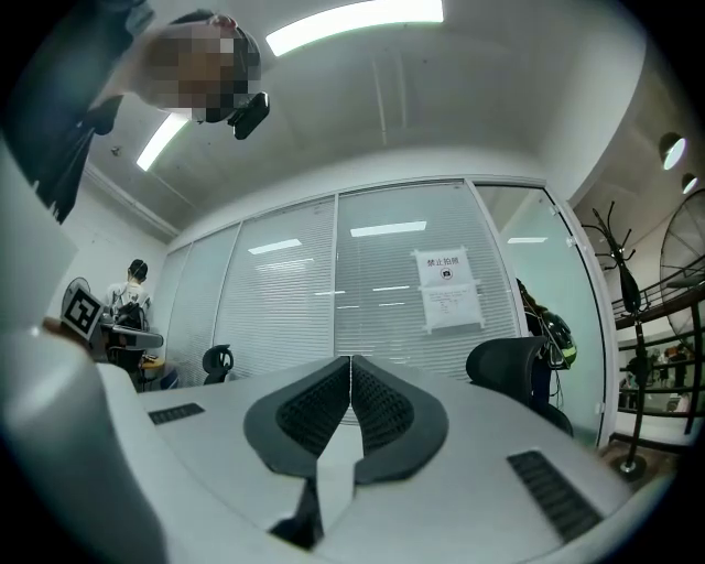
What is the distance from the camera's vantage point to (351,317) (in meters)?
0.94

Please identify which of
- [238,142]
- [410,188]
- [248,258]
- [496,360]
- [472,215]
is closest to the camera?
[496,360]

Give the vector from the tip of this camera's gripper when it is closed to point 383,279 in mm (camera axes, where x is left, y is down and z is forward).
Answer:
(-196, -40, 873)

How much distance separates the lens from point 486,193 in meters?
1.06

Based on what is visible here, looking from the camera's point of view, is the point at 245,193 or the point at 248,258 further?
the point at 245,193

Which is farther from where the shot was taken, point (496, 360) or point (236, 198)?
point (236, 198)

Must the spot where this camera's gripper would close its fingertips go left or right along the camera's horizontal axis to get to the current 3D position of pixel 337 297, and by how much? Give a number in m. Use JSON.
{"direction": "left", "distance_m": 0.081}

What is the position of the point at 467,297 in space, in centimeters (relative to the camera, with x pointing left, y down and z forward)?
(-63.7, 11.5, 81.3)

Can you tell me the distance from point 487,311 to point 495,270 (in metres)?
0.26

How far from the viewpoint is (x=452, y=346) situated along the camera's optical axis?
0.76 meters

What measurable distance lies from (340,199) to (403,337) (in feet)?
3.74

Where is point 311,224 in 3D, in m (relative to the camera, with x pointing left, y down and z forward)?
(0.330, -0.429, 1.300)

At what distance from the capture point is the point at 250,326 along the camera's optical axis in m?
1.09

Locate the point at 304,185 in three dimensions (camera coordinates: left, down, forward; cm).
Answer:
(47.6, -92.0, 152.6)

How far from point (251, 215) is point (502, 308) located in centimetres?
224.5

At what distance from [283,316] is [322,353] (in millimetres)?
364

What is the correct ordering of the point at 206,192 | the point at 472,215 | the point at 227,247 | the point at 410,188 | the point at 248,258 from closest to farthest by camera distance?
the point at 472,215 < the point at 410,188 < the point at 248,258 < the point at 227,247 < the point at 206,192

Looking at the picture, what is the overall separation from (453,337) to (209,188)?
13.191ft

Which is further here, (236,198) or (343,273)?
(236,198)

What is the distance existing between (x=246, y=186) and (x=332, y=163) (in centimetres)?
129.0

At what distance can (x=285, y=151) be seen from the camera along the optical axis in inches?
76.38

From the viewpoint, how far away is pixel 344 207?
127.7 cm

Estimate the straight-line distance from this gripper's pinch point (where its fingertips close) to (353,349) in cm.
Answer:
84.4

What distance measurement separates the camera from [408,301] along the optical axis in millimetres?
898

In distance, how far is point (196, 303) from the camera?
53.71 inches

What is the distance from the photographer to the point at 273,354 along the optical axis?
38.33 inches

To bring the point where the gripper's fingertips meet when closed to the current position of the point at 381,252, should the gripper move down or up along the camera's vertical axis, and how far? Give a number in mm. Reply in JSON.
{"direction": "up", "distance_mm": 208}
